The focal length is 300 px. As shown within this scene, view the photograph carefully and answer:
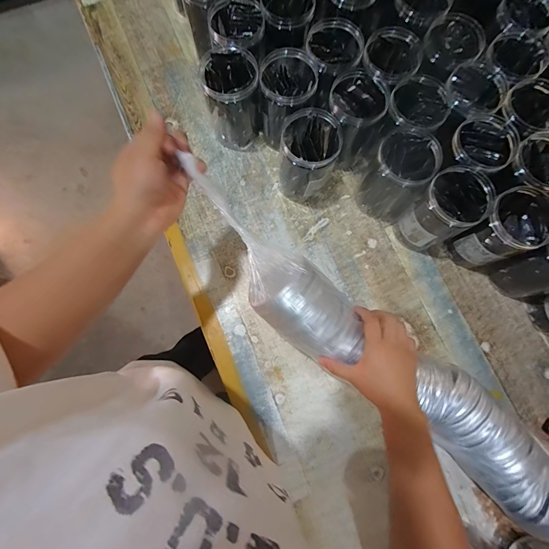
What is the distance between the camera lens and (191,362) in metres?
0.76

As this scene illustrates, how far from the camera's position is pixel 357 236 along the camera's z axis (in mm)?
586

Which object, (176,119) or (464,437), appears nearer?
(464,437)

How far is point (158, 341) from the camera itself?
119.3 cm

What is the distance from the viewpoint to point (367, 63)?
51.3 centimetres

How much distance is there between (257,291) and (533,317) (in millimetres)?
525

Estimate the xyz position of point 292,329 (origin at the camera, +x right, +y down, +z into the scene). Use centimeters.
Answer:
(2.4, 7.1, 39.3)

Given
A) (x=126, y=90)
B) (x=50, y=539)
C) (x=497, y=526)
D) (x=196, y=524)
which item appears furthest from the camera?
(x=126, y=90)

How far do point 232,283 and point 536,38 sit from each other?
66.1 cm

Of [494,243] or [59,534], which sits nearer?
[59,534]

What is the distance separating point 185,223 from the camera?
58.5cm

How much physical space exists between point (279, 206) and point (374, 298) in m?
0.25

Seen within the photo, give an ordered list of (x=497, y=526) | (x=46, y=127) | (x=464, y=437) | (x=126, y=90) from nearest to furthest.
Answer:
(x=464, y=437)
(x=497, y=526)
(x=126, y=90)
(x=46, y=127)

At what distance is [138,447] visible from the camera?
7.99 inches

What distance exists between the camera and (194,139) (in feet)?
2.03

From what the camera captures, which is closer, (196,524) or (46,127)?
(196,524)

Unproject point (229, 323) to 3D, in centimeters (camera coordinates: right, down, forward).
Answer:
(-8.2, 8.9, 55.2)

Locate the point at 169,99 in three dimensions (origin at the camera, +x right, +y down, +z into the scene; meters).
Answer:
(-0.220, -0.364, 0.630)

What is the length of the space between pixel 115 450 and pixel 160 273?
1.22 m

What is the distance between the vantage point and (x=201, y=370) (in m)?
0.76

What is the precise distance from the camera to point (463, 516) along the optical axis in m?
0.49

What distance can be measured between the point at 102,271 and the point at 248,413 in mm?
353

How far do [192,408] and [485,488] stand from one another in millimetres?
471
